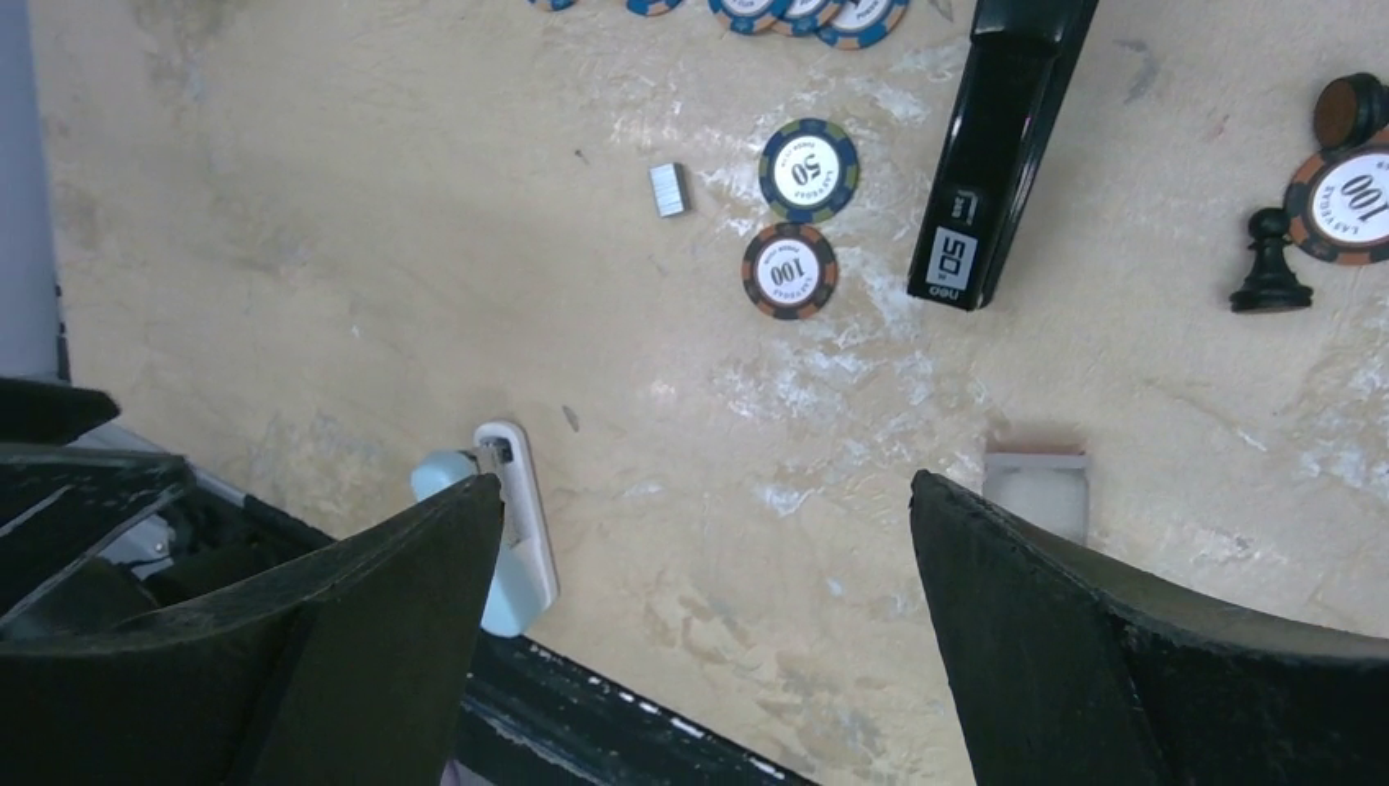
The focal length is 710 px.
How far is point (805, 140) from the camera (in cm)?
27.6
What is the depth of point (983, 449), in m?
0.281
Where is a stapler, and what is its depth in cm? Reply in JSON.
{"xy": [1029, 31], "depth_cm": 19.0}
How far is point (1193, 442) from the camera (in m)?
0.252
